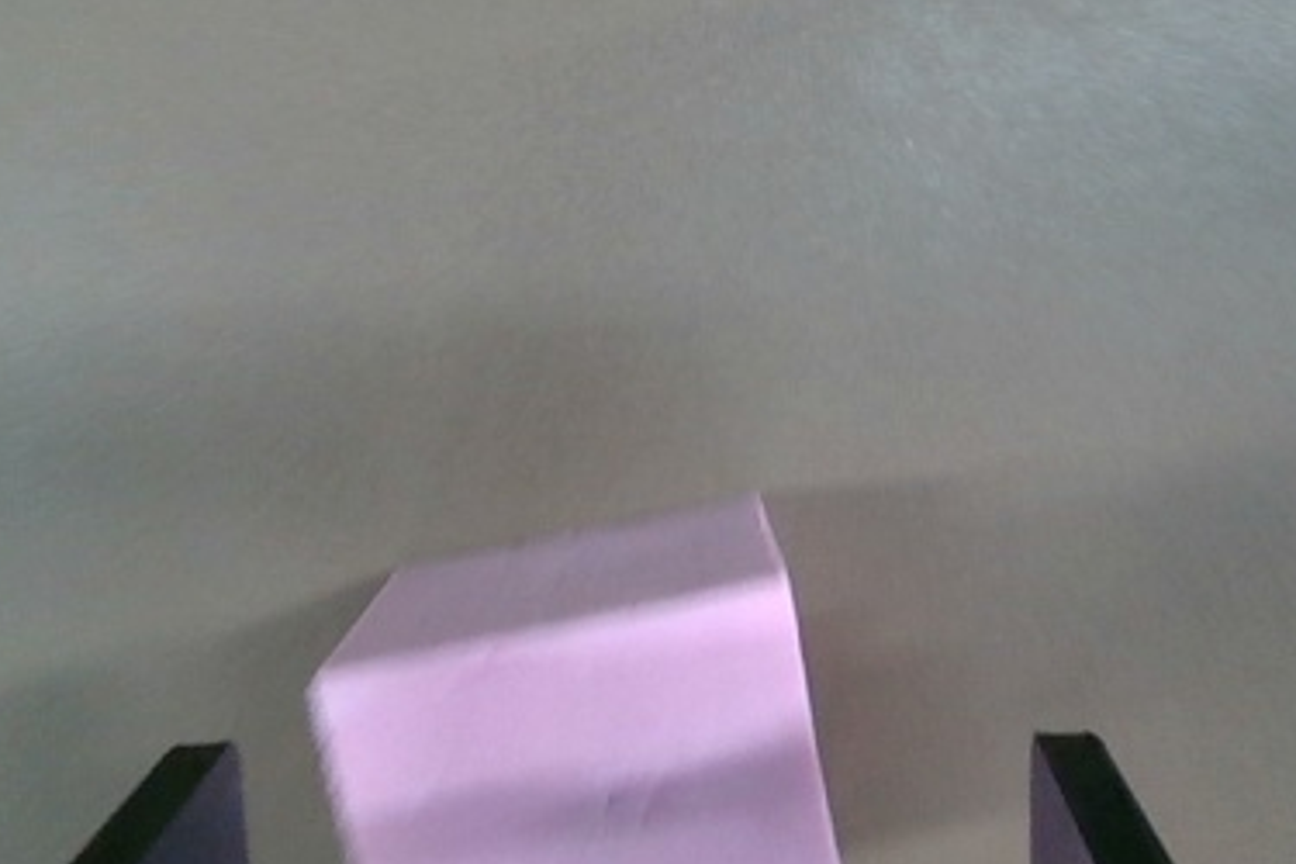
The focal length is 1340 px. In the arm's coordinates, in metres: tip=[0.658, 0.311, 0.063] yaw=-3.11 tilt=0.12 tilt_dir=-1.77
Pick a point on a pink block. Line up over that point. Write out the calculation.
Pink block: at (599, 841)
Going straight down, the gripper lands at: (641, 735)
Gap right in the picture ~ -0.005 m
Gap up in the picture ~ -0.014 m
Picture right, in the arm's axes = (cos(yaw), sin(yaw)) = (cos(-3.11), sin(-3.11)) = (-1.000, -0.032)
Picture up, in the arm's axes = (-sin(yaw), cos(yaw)) = (0.032, -1.000)
Move = gap right * picture right + gap up * picture up = -0.005 * (-1.000, -0.032) + (-0.014) * (0.032, -1.000) = (0.005, 0.014) m
New position = tip + move = (0.658, 0.311) + (0.005, 0.014) = (0.663, 0.325) m
Distance to move = sqrt(0.005**2 + 0.014**2) = 0.015 m
Lined up already (within 0.02 m)? 0.015 < 0.02, so yes
